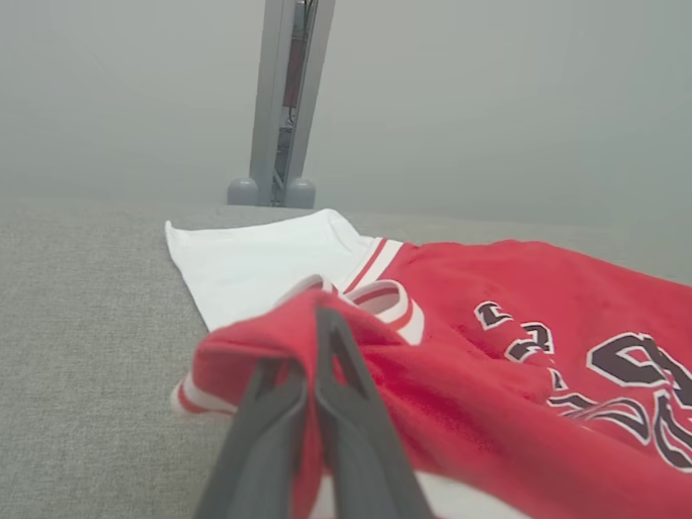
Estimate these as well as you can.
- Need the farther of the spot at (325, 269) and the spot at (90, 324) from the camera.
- That would be the spot at (325, 269).
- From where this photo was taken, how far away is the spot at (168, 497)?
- The spot at (168, 497) sits about 17.1 cm away.
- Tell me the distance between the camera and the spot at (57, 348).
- The camera is 21.6 cm from the spot at (57, 348).
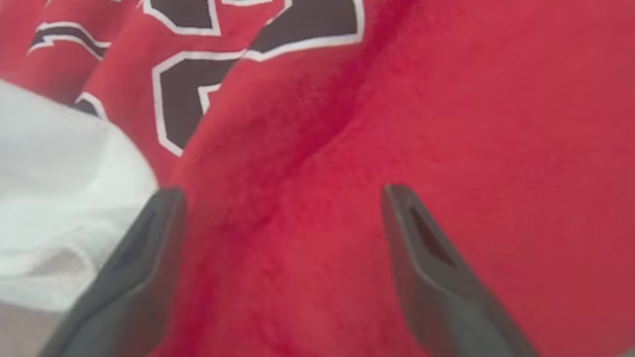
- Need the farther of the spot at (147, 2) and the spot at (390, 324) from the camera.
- That would be the spot at (147, 2).
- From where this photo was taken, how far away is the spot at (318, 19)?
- The spot at (318, 19) sits about 12.6 cm away.
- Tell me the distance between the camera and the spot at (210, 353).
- The camera is 10.8 cm from the spot at (210, 353).
